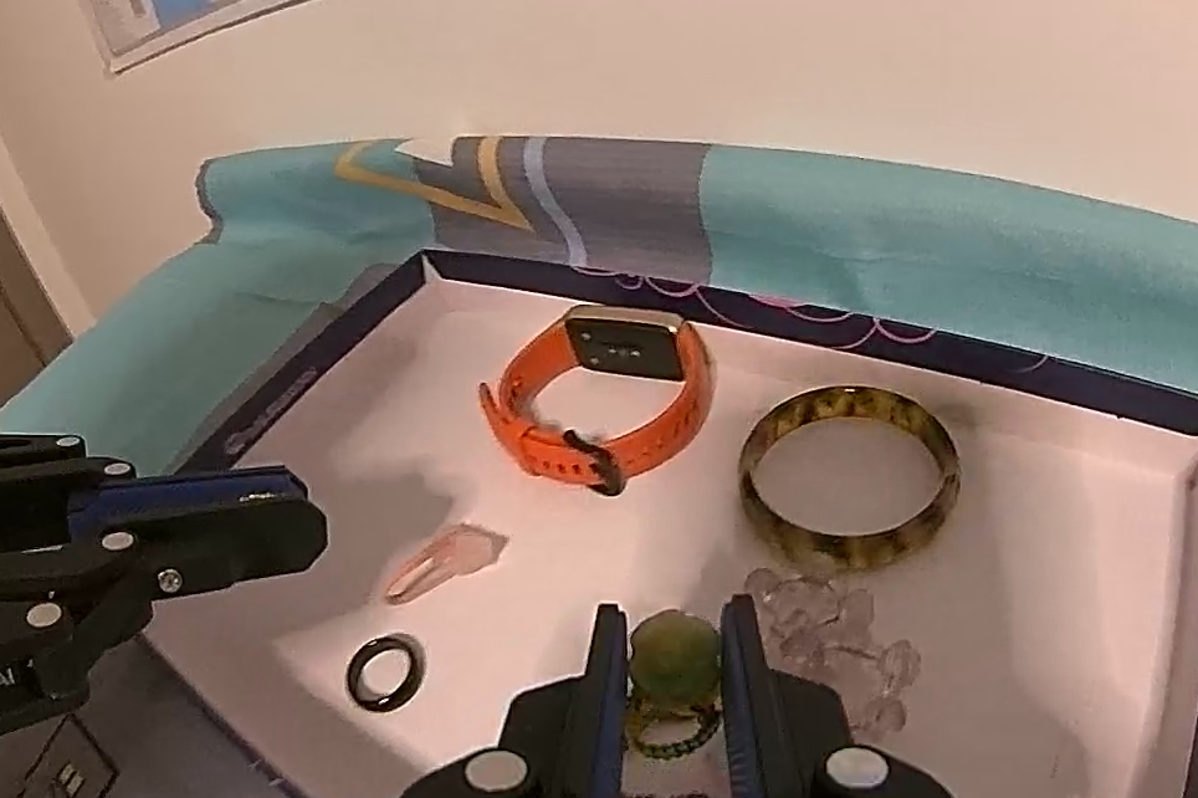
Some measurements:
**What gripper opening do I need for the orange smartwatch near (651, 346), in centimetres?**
About 6.8 cm.

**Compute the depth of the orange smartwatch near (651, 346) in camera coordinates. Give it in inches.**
The camera is 9.6 in from the orange smartwatch near (651, 346).

